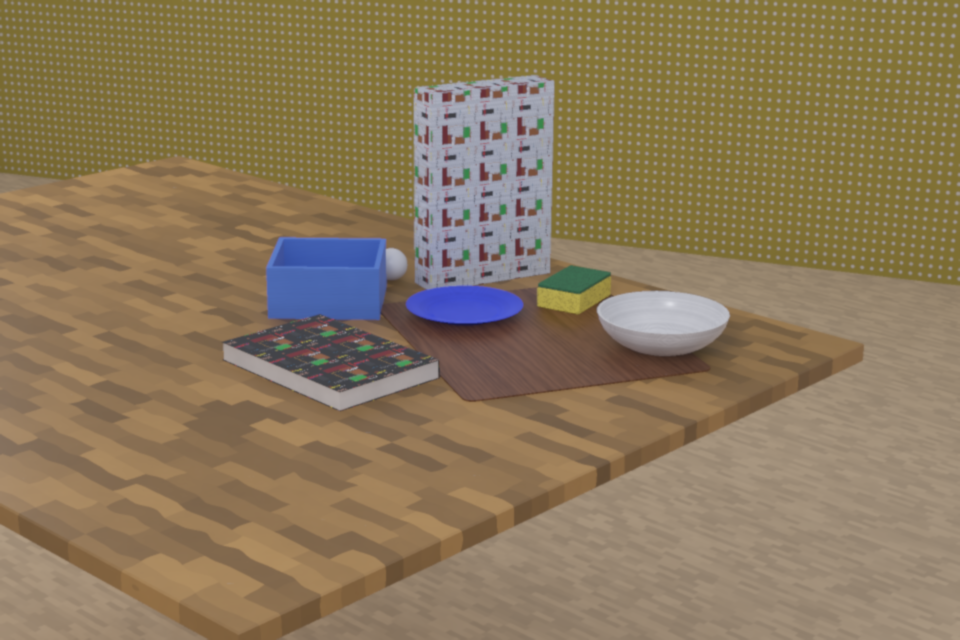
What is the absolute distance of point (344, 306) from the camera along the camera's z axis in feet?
8.222

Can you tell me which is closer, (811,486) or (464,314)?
(464,314)

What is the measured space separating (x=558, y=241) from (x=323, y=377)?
3.585 meters

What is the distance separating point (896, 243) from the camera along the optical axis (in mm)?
5377

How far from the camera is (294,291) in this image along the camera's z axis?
2500 millimetres

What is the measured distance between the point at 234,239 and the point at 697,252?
295.7 centimetres

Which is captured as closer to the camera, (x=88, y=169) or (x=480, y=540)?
(x=480, y=540)

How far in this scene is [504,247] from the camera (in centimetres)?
267.2

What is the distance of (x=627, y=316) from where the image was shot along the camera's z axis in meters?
2.458

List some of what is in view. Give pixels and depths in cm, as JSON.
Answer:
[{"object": "book", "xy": [331, 361], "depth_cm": 227.4}, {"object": "ball", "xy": [395, 264], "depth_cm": 265.9}]

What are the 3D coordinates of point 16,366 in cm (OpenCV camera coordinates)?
(-62.0, 6.2, 232.2)

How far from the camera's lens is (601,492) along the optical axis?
12.808 feet

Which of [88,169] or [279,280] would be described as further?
[88,169]

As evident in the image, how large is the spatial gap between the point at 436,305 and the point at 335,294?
15.5 cm

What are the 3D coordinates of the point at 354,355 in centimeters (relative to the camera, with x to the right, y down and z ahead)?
(-16.6, 4.7, 229.6)

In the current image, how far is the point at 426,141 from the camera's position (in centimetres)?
256.6

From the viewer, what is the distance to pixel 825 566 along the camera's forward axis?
11.722ft

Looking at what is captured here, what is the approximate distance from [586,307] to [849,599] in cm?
120.6
